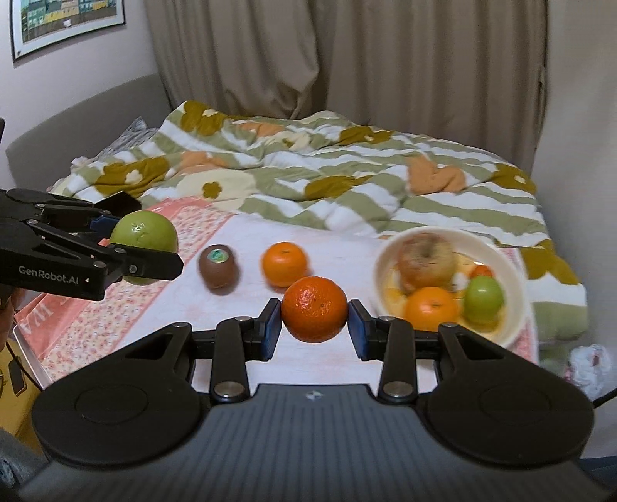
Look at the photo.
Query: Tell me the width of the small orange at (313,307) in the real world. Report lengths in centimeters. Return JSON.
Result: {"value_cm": 3.1}
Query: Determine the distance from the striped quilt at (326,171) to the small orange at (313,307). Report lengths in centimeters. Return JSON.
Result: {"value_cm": 88.9}
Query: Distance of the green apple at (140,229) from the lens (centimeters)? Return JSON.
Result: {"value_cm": 16.6}
